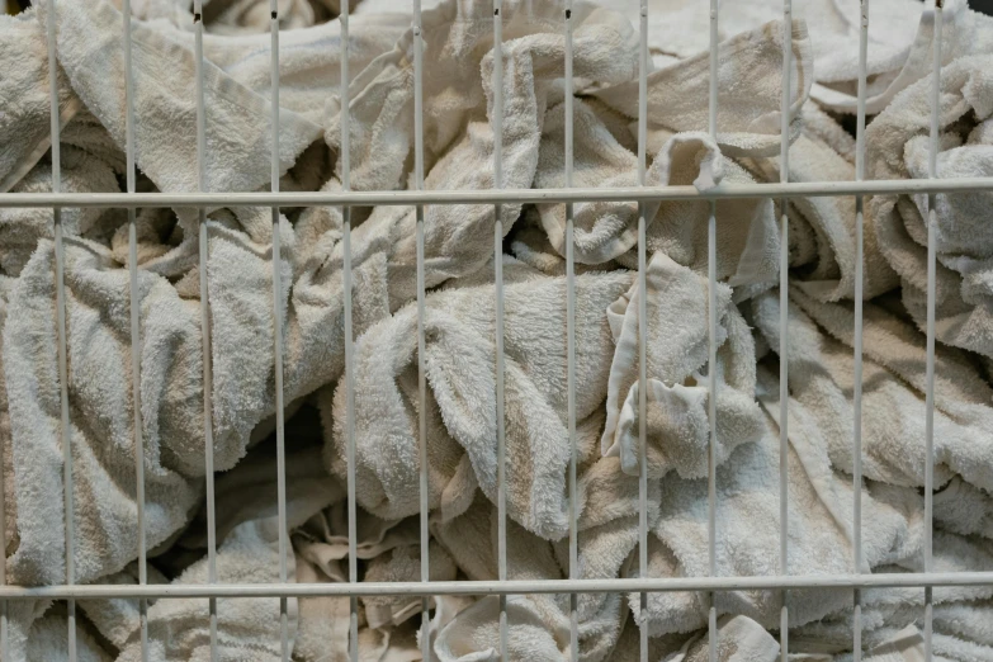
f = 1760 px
grip width for the white painted wire seen at column 495, row 193 (m)	0.005
the white painted wire seen at column 495, row 193 distance to camera (m)	1.144
